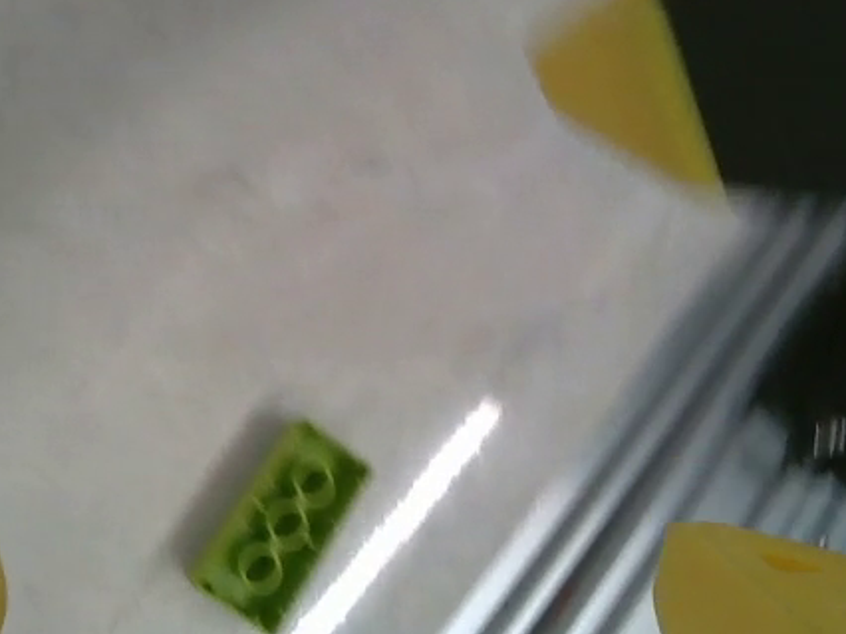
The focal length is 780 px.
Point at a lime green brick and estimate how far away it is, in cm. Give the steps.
Position in the image: (257, 567)
Opposite edges: (231, 606), (339, 444)
Size in pixels = sqrt((339 - 231)^2 + (606 - 444)^2) = 195 px
Physical size: about 6.2 cm
Distance = focal length * physical size / size in pixels = 780 * 6.2 / 195 = 24.8 cm
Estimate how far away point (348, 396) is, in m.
0.291
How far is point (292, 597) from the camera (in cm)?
24.9
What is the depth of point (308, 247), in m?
0.297
